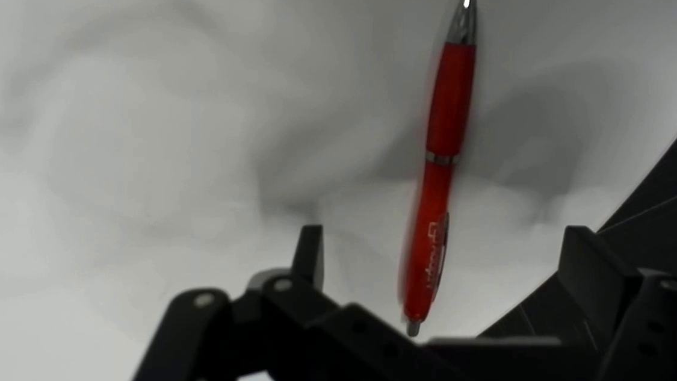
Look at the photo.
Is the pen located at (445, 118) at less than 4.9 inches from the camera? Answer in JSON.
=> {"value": false}
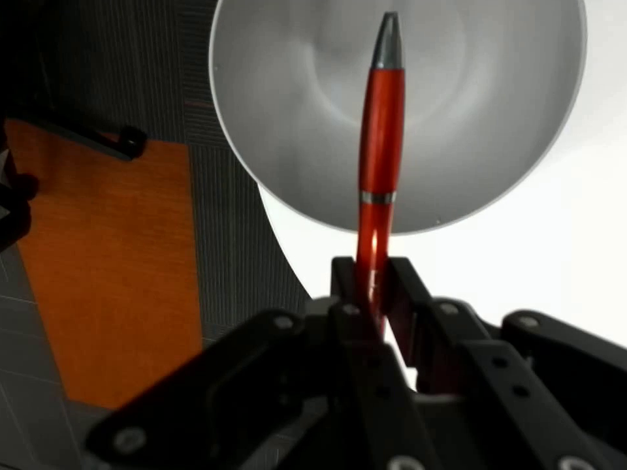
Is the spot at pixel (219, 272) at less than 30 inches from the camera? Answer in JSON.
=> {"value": false}
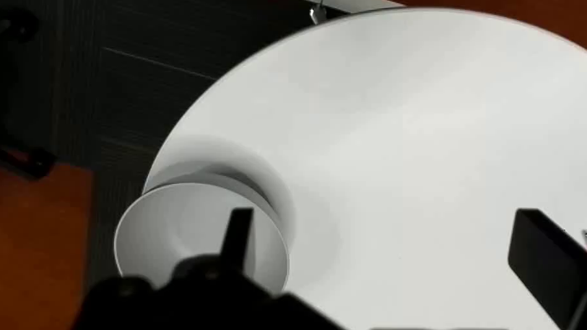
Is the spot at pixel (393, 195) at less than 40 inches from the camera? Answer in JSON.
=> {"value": true}
